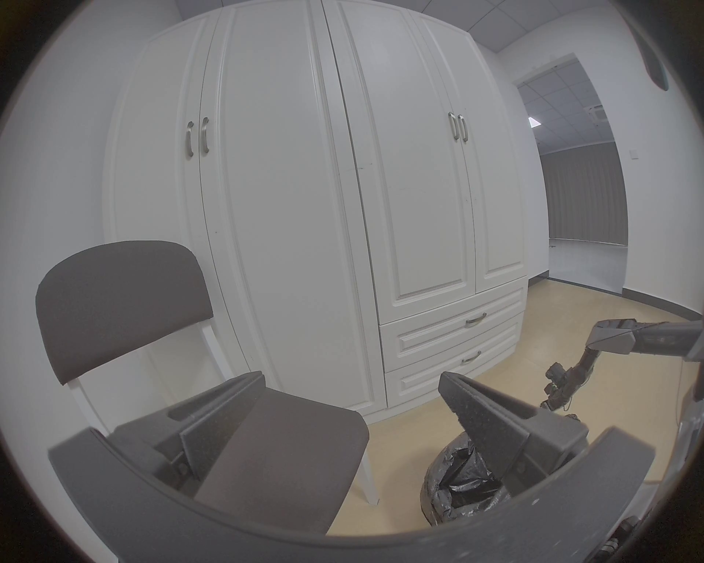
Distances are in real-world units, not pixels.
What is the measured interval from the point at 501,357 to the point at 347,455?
3.199ft

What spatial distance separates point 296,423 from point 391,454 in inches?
19.48

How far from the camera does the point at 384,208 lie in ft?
1.606

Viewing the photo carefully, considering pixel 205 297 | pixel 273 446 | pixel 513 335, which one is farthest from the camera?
pixel 513 335

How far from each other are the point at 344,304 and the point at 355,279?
72 mm

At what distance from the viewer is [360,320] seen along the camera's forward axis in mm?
537

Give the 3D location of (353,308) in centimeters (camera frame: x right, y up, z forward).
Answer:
(0.5, -7.3, 52.4)

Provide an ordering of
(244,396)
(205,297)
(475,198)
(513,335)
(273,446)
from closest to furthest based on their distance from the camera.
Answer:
(244,396)
(273,446)
(205,297)
(475,198)
(513,335)

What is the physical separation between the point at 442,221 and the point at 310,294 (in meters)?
0.449

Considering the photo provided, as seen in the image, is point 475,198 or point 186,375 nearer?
point 186,375

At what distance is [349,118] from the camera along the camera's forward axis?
1.364ft

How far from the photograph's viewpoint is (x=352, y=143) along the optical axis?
43.3 cm

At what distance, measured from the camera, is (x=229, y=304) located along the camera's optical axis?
1.444 ft

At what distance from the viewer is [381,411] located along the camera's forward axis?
2.109ft

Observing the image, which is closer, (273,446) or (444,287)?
(273,446)

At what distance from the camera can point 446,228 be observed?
0.548 meters

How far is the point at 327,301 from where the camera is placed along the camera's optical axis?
0.502 meters

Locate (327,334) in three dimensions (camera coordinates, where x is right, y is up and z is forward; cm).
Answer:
(-6.7, -14.5, 52.0)

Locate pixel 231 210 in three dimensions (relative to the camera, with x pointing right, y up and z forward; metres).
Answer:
(-0.291, 0.175, 0.399)

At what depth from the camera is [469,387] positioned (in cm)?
6.9

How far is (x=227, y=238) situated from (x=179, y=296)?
0.178m

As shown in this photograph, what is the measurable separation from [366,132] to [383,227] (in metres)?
0.272

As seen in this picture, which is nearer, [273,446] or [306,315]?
[273,446]
